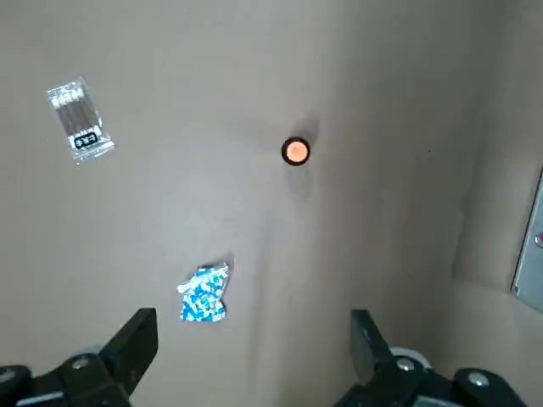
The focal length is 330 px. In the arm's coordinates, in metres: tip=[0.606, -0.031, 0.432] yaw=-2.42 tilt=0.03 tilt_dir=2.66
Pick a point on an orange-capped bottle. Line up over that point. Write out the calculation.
Orange-capped bottle: pixel (295, 151)
Spot straight below the gripper: (270, 200)
Offset right in the picture ≈ 0.039 m
Offset up in the picture ≈ 0.083 m
Picture right, in the arm's axes = (cos(yaw), sin(yaw)) = (cos(-2.42), sin(-2.42)) = (-0.751, -0.661)
Picture up, in the arm's axes = (-sin(yaw), cos(yaw)) = (0.661, -0.751)
Move = offset right × picture right + offset up × picture up = 0.039 × (-0.751, -0.661) + 0.083 × (0.661, -0.751) = (0.026, -0.088) m
Target = tip + move = (0.606, -0.031) + (0.026, -0.088) = (0.632, -0.119) m
Length of the move = √(0.026² + (-0.088)²) = 0.092 m
Lined up already (within 0.02 m)? 0.092 ≥ 0.02, so no
